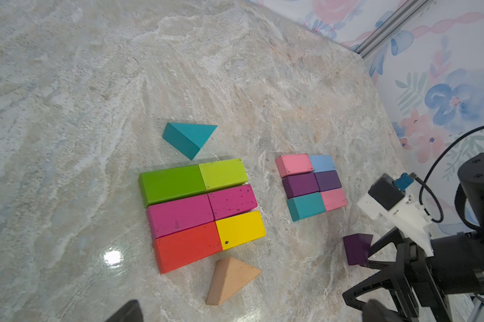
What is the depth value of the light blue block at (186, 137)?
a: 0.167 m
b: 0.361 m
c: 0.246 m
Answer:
c
